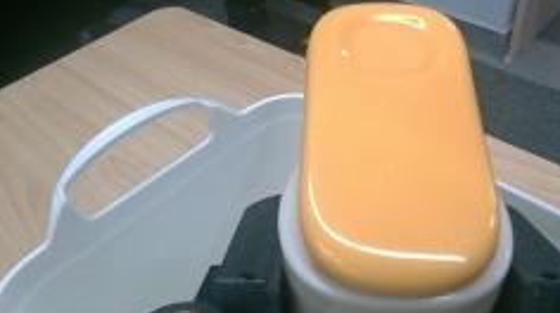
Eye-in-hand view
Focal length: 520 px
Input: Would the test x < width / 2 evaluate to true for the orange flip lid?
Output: No
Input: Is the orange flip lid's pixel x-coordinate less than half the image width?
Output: No
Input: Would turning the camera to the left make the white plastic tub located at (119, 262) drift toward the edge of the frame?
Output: No
